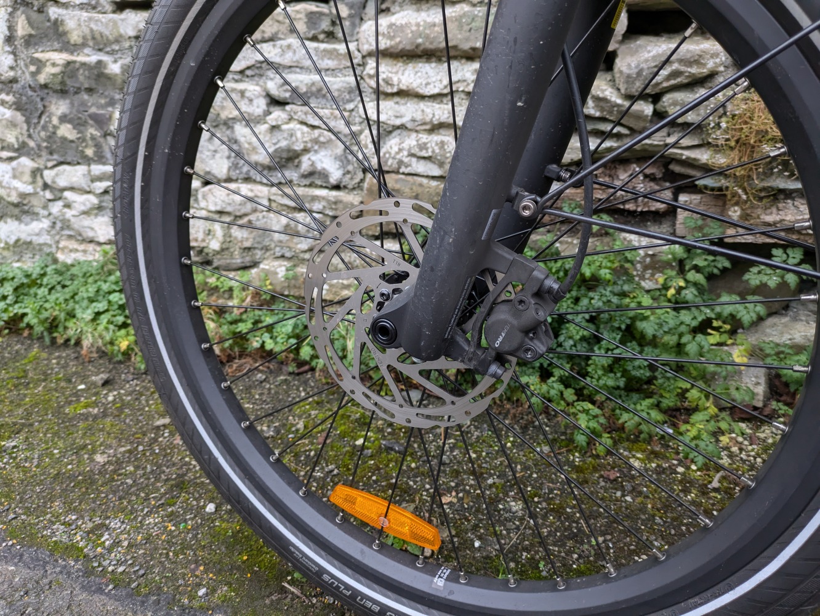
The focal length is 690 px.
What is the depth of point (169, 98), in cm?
57.9
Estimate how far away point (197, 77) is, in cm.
57.3
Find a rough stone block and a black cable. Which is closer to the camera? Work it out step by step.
Rough stone block: at (427, 32), depth ≈ 93.4 cm
Black cable: at (584, 166), depth ≈ 47.2 cm
Depths: 47.2 < 93.4
Answer: black cable
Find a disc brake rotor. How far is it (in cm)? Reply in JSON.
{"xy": [359, 299], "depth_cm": 56.2}
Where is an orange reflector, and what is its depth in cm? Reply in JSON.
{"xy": [392, 520], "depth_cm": 59.3}
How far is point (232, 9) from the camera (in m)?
0.544
